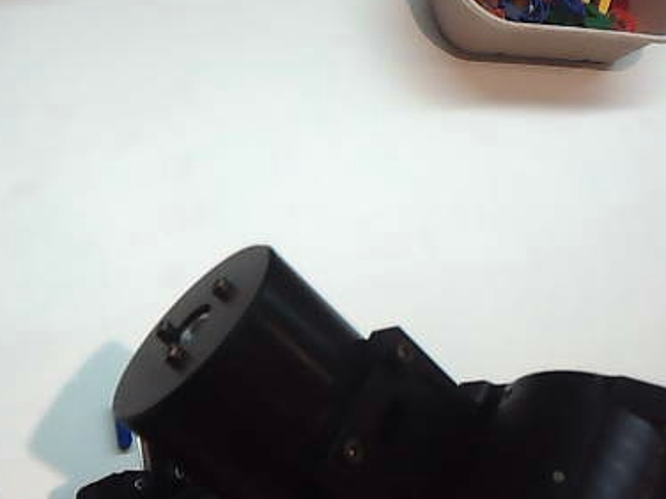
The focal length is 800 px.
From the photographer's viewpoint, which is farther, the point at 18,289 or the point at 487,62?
the point at 487,62

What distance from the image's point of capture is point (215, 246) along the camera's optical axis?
440 mm

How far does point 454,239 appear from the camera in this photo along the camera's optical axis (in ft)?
1.63

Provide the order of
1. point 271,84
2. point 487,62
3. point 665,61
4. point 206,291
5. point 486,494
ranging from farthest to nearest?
point 665,61 > point 487,62 > point 271,84 > point 206,291 > point 486,494

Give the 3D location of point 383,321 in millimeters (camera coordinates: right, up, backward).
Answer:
(29, -41, -457)

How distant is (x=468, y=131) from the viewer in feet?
1.76

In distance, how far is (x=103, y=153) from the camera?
440 millimetres

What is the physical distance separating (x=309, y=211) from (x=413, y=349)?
0.27 meters

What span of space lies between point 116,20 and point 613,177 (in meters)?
0.34

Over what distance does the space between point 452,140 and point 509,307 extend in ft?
0.38

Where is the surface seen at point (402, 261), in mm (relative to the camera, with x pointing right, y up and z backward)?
(41, -7, -479)

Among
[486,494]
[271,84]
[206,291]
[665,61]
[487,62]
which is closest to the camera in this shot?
[486,494]

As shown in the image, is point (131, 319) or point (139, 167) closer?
point (131, 319)

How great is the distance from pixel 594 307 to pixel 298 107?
222 millimetres

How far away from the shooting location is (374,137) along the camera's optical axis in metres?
0.51

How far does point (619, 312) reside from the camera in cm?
51.8

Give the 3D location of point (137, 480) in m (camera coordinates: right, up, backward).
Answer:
(-0.072, -0.085, -0.286)

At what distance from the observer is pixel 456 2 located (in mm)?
523

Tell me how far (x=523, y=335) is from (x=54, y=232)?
27.6cm

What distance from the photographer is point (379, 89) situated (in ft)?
1.72

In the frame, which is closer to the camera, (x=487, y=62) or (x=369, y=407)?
(x=369, y=407)

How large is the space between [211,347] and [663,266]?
0.43 m

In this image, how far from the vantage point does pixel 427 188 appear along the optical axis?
1.661ft
